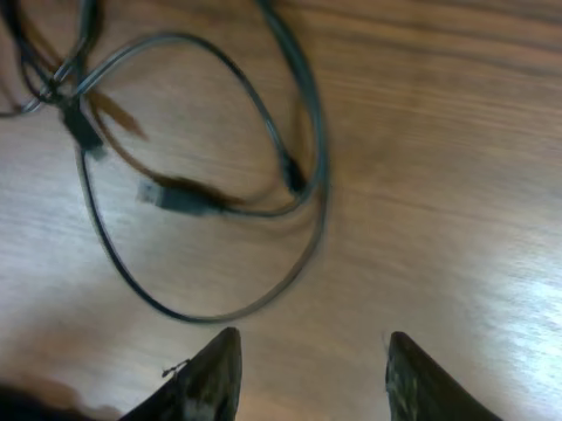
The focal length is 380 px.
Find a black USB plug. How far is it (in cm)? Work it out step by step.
Pixel: (176, 194)
Edge pixels: (179, 212), (186, 180)
Size in pixels = √((186 - 179)² + (212 - 180)²) = 33 px
Physical size ≈ 1.9 cm
Distance from the camera = focal length × physical size / size in pixels = 380 × 1.9 / 33 = 21.9 cm
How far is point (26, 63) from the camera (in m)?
0.211
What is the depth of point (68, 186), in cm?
23.6
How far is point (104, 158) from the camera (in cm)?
22.3
